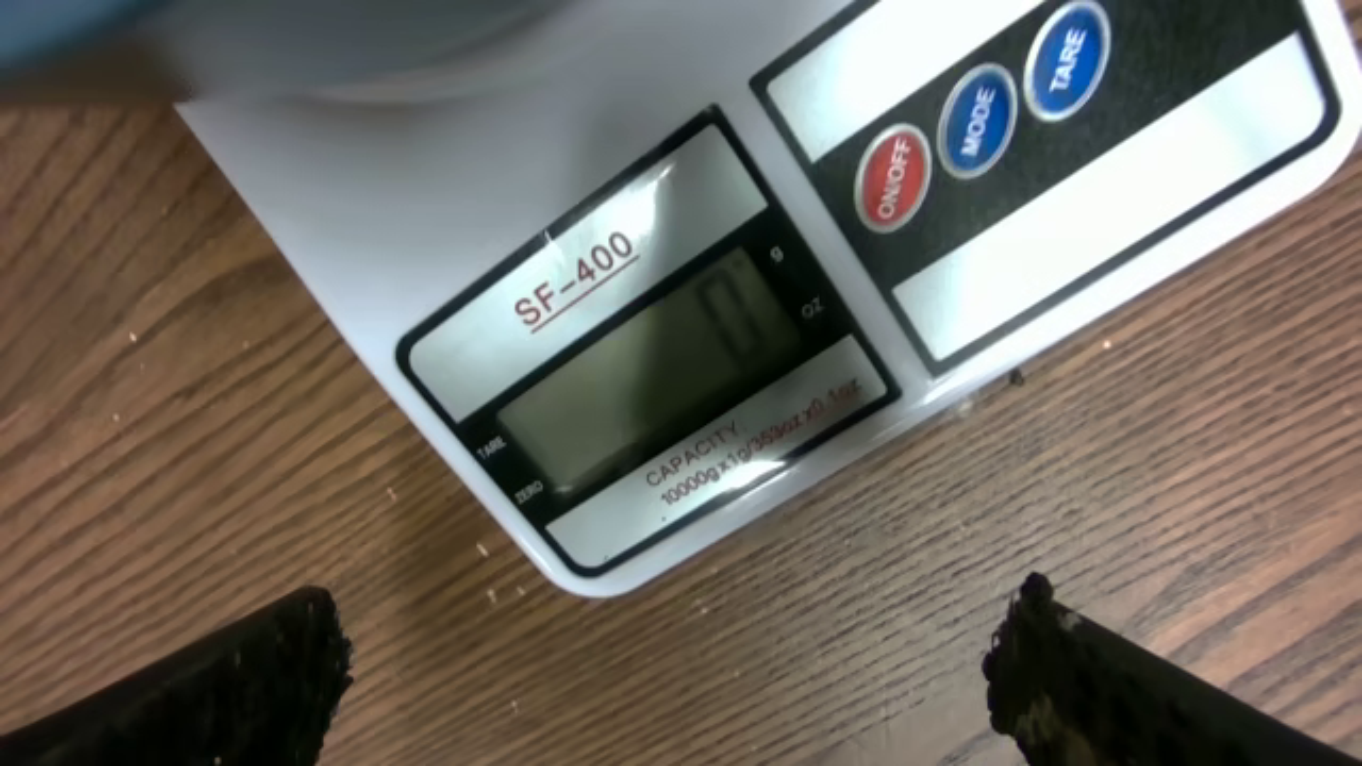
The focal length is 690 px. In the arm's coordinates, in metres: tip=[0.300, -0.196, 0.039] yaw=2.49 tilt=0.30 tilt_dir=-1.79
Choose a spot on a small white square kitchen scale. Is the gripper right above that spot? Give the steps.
Small white square kitchen scale: at (673, 258)
Going straight down, the gripper lands at: (700, 537)
Offset right in the picture ~ -0.005 m
Offset up in the picture ~ 0.051 m
Picture right, in the arm's axes = (cos(yaw), sin(yaw)) = (cos(2.49), sin(2.49)) = (-0.795, 0.606)
Picture up, in the arm's axes = (-sin(yaw), cos(yaw)) = (-0.606, -0.795)
Move = offset right * picture right + offset up * picture up = -0.005 * (-0.795, 0.606) + 0.051 * (-0.606, -0.795) = (-0.027, -0.044) m
New position = tip + move = (0.300, -0.196) + (-0.027, -0.044) = (0.273, -0.240) m
Length of the move = sqrt((-0.027)**2 + (-0.044)**2) = 0.052 m
Lined up (within 0.02 m)? 0.052 >= 0.02, so no
